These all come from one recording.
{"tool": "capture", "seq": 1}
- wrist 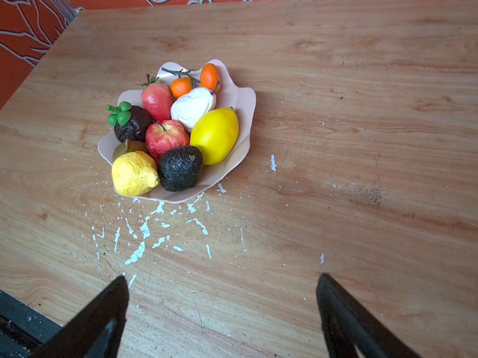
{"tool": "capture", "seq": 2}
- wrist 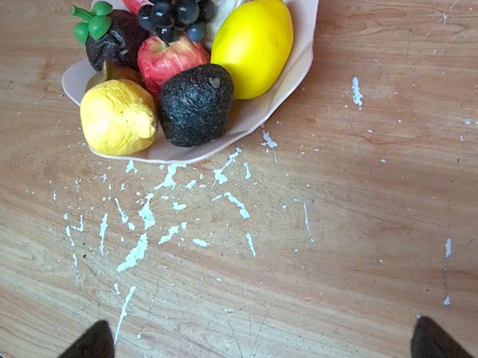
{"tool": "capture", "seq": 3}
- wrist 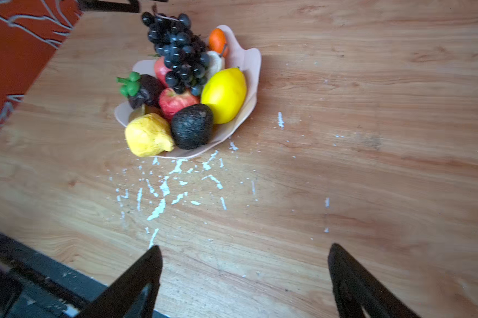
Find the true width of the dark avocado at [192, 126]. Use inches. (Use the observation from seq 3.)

Approx. 2.3 inches.

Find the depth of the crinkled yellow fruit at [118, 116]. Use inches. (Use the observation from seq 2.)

Approx. 9.3 inches.

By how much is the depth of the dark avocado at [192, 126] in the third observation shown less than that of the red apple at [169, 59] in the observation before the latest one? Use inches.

1.7 inches.

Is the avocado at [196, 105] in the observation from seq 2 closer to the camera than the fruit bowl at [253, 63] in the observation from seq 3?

Yes.

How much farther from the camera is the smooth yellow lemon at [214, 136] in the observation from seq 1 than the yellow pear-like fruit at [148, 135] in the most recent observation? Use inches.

2.2 inches.

